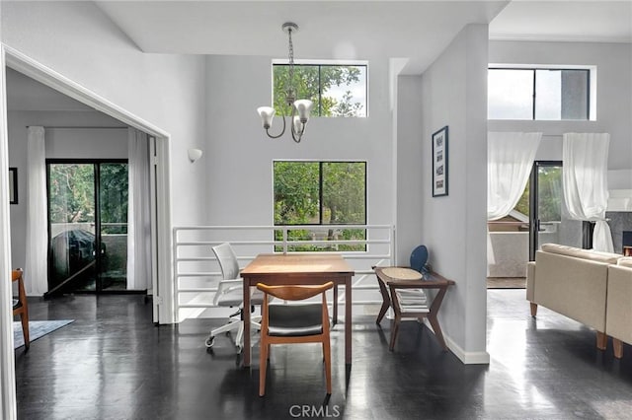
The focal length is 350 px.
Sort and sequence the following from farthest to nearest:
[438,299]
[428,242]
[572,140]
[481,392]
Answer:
1. [572,140]
2. [428,242]
3. [438,299]
4. [481,392]

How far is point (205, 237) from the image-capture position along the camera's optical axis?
5348mm

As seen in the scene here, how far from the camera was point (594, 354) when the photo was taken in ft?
9.66

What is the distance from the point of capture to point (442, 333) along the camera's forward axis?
3254mm

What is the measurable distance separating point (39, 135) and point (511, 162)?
6.67 metres

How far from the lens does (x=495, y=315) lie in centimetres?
406

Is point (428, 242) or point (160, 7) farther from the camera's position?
point (428, 242)

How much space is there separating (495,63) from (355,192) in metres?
2.80

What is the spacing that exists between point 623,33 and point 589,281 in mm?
4106

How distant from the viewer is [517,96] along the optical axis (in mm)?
5227

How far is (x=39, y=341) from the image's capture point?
3.30 metres

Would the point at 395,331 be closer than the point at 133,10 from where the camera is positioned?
No

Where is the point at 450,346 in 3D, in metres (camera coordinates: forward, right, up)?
(3.06, 1.19, -1.21)

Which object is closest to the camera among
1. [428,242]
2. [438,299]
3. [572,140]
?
[438,299]

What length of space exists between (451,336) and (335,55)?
2.82 metres

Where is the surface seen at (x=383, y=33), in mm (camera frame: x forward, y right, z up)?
(2842, 554, 1453)

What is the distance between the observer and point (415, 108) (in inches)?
150

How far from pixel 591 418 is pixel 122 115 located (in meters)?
3.86

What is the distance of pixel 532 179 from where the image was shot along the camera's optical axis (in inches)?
206

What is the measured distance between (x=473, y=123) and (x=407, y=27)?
0.93m

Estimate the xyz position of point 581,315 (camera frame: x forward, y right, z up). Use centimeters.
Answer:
(311, 238, -94)

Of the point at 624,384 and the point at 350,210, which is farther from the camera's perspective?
the point at 350,210

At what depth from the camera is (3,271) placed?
1.69m
